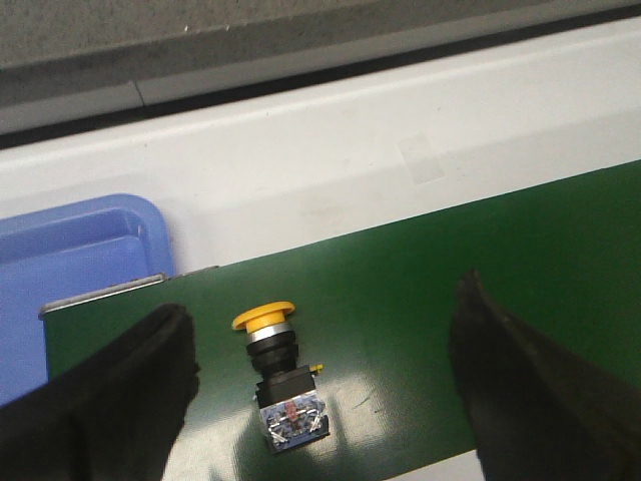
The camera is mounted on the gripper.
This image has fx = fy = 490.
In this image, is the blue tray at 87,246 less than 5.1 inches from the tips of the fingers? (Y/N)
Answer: N
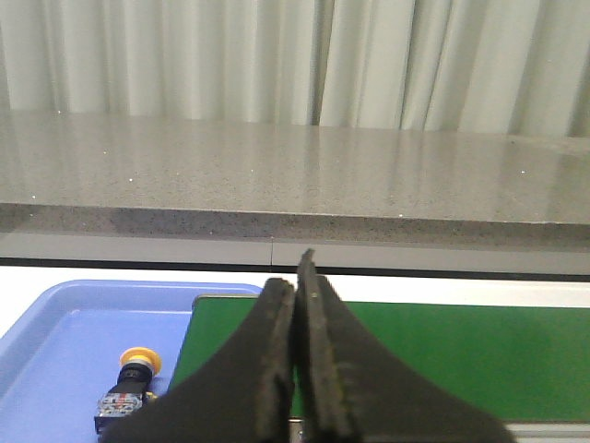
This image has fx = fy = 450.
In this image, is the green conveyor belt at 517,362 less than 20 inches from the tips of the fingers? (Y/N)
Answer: Y
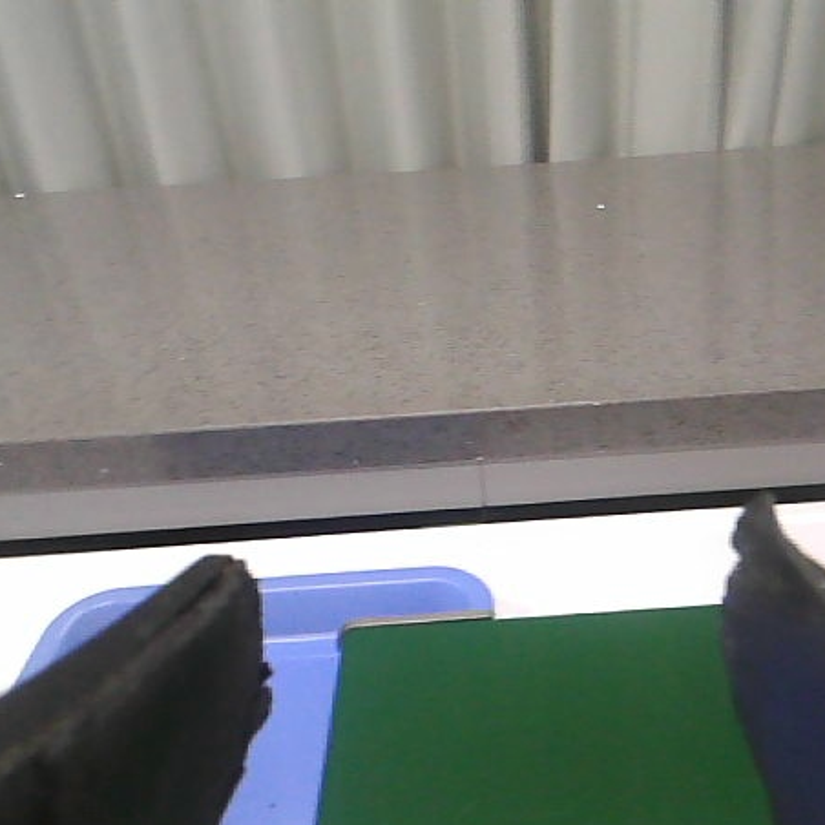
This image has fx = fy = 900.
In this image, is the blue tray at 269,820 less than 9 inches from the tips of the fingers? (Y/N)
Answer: N
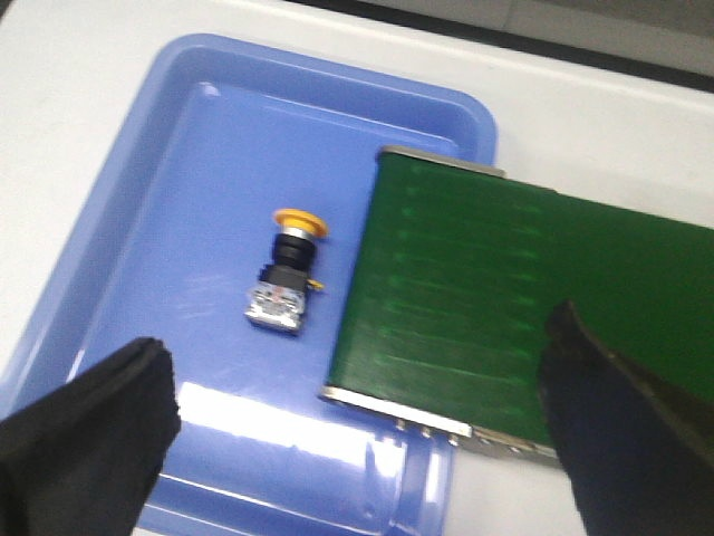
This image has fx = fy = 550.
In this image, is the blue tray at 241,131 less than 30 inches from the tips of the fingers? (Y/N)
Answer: Y
